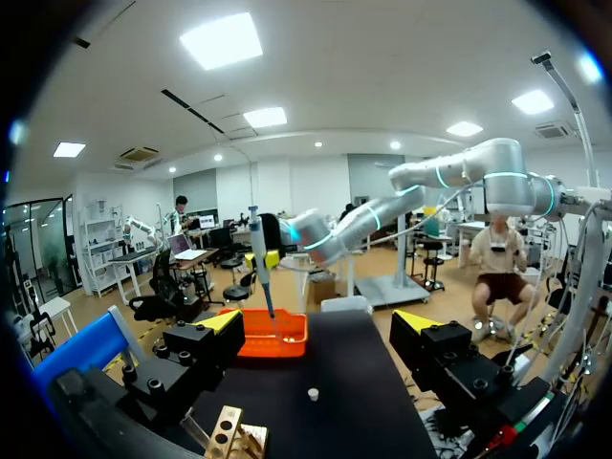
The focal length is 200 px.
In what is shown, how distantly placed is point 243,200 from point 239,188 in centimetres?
35.2

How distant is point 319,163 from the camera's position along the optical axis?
202.62 inches

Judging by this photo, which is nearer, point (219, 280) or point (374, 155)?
point (219, 280)

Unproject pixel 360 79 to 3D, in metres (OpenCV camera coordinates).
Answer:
(0.532, -1.873, 1.796)

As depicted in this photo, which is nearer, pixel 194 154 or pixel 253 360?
pixel 253 360

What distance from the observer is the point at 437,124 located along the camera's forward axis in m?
2.90

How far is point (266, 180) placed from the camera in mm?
5039

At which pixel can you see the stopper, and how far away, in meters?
[313, 392], 0.346 meters

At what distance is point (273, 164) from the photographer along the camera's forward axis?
498.8 cm

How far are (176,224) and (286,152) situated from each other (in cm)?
306.8

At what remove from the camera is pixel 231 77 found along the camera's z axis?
1.51 meters

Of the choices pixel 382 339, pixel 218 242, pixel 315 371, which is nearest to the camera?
pixel 315 371

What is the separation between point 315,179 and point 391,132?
2375 millimetres

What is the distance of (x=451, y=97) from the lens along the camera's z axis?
1781mm

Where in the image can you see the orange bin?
(288,337)

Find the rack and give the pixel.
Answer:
(230, 435)

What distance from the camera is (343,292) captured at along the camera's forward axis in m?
2.55

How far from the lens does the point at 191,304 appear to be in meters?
2.15

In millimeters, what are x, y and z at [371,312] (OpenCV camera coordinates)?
(492, 642, 1661)

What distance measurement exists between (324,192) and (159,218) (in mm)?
4901
